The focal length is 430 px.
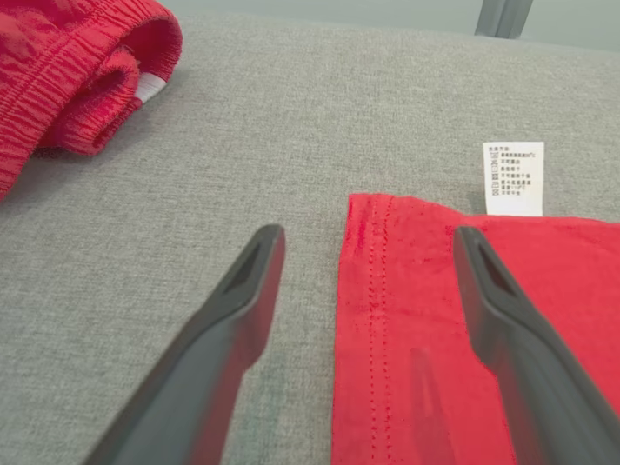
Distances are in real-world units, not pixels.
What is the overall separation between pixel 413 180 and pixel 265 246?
0.12 metres

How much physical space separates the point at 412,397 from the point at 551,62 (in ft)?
0.89

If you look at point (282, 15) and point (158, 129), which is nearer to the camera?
point (158, 129)

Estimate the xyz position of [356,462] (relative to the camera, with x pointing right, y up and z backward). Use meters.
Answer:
(0.013, -0.066, -0.123)

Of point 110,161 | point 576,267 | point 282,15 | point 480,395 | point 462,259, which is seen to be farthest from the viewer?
point 282,15

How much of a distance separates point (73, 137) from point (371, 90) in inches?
6.13

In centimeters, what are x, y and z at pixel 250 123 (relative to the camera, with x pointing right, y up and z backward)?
(-3.1, 5.7, -22.5)

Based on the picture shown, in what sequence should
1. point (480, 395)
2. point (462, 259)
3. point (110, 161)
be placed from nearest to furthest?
point (462, 259) → point (480, 395) → point (110, 161)

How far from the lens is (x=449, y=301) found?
0.15 meters

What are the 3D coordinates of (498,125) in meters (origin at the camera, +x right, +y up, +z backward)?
(0.104, 0.060, -0.224)

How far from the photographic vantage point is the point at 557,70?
27.4 centimetres

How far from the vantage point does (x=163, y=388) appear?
0.218ft

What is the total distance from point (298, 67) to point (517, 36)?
50.2cm

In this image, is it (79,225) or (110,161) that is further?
(110,161)

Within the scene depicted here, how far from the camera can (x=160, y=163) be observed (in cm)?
20.6

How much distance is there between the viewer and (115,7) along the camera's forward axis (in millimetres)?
196

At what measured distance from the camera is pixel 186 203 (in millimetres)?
189

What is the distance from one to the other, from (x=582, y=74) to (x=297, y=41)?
201 millimetres

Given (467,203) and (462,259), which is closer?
(462,259)

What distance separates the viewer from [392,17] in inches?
23.67

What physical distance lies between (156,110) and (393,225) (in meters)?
0.14

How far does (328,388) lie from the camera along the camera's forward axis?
0.456 feet

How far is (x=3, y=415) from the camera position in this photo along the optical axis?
0.14 m
